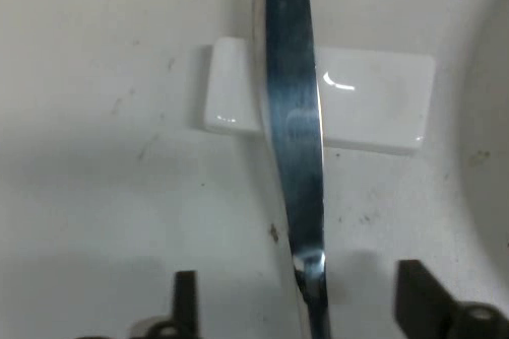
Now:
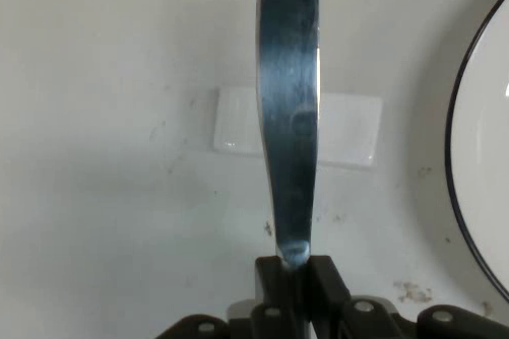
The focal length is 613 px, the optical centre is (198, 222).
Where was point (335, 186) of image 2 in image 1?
[364, 176]
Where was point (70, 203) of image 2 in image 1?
[5, 199]
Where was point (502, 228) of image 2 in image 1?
out of view
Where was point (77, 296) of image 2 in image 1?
[16, 325]
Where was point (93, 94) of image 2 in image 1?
[35, 52]
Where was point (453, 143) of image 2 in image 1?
out of view
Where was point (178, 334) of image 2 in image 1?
on the gripper
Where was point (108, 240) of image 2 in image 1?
[58, 248]
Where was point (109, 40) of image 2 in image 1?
out of view
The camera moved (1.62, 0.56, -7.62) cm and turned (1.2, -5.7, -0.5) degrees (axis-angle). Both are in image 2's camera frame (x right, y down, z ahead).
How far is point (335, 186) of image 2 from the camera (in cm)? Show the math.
Same point in image 1: (364, 176)
Lens distortion: small
With the camera's turn undone = (364, 176) rotated by (-1.2, 5.7, 0.5) degrees = (432, 189)
Disparity in x = 432 - 335 = 97 px
Pixels from centre = 432 - 198 = 234 px
Depth = (focal length · move right - pixels from centre · move ahead) / disparity = (613 · 1.62 - 234 · (-7.62)) / 97 = (993.06 - (-1783.08)) / 97 = 2776.14 / 97 = 28.6 cm
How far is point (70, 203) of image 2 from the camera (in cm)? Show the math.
Same point in image 1: (5, 199)
Lens distortion: small
With the camera's turn undone = (5, 199) rotated by (-1.2, 5.7, 0.5) degrees = (70, 211)
Disparity in y = 211 - 203 = 8 px, too small to triangulate
Depth ≈ 32.2 cm
